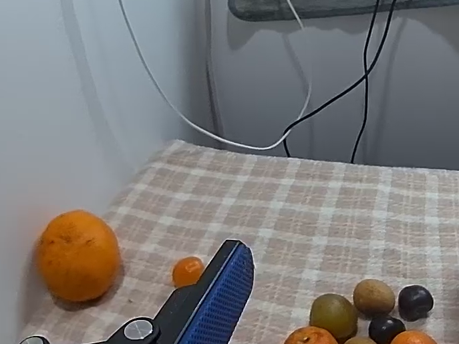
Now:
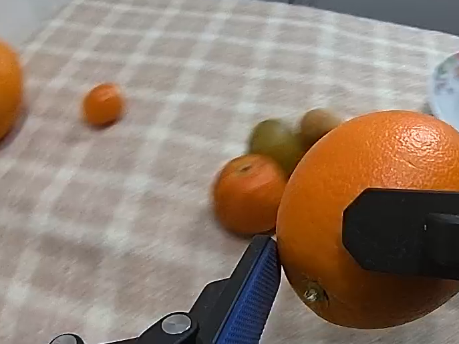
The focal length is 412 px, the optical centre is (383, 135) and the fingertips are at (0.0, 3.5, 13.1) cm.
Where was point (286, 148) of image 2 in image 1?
[340, 319]
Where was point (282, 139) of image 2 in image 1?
[336, 311]
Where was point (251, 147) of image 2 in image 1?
[311, 318]
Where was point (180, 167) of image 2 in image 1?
[256, 330]
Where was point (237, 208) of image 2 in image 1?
out of view
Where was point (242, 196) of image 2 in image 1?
out of view
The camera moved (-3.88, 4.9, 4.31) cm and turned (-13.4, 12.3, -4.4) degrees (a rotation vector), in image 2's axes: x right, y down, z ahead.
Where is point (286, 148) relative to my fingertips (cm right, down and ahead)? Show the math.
Same point in image 1: (340, 319)
Lens distortion: too large to triangulate
Estimated depth ≈ 21.5 cm
Right of the camera = (x - centre x) × depth / focal length = (286 - 383) × 21.5 / 412 = -5.1 cm
Down from the camera = (y - centre y) × depth / focal length = (148 - 135) × 21.5 / 412 = 0.7 cm
Offset = (right, down, depth) - fingertips = (-5.1, 0.7, 21.5) - (0.0, 3.5, 13.1) = (-5.1, -2.8, 8.4) cm
Between the fingers? no
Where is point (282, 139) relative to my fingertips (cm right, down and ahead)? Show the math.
Same point in image 1: (336, 311)
Lens distortion: too large to triangulate
Estimated depth ≈ 21.5 cm
Right of the camera = (x - centre x) × depth / focal length = (282 - 383) × 21.5 / 412 = -5.3 cm
Down from the camera = (y - centre y) × depth / focal length = (139 - 135) × 21.5 / 412 = 0.2 cm
Offset = (right, down, depth) - fingertips = (-5.3, 0.2, 21.5) - (0.0, 3.5, 13.1) = (-5.3, -3.3, 8.4) cm
Between the fingers? no
